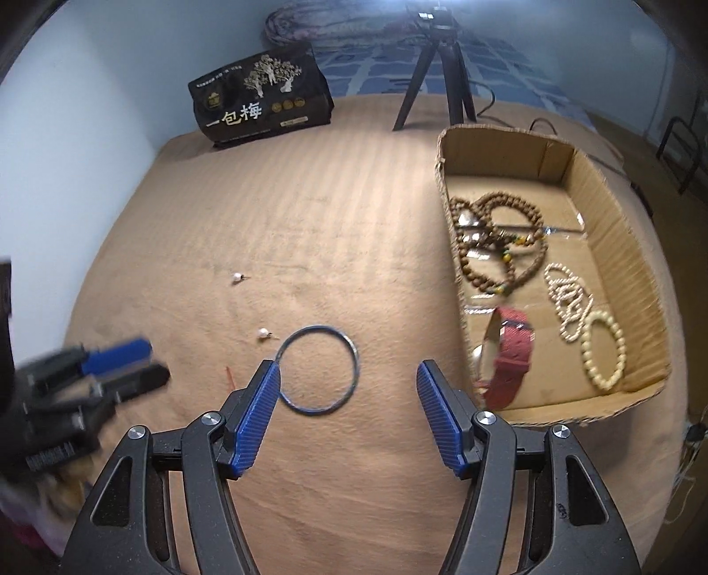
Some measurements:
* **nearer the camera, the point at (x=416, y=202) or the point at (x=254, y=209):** the point at (x=416, y=202)
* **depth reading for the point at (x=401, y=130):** 336 mm
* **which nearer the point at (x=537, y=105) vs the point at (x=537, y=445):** the point at (x=537, y=445)
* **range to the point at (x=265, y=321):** 233 mm
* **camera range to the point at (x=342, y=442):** 176 mm
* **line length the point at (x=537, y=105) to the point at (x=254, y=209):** 578 mm
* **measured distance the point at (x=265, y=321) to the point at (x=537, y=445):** 219 mm
